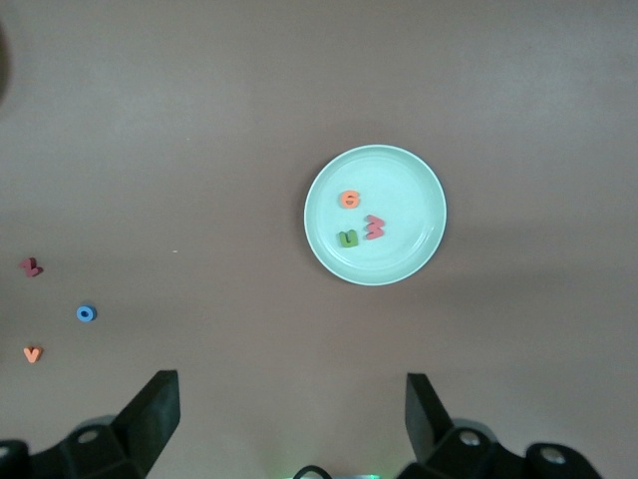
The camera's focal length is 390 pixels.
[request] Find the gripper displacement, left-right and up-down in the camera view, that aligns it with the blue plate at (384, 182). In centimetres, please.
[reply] right 10.3 / up 9.8
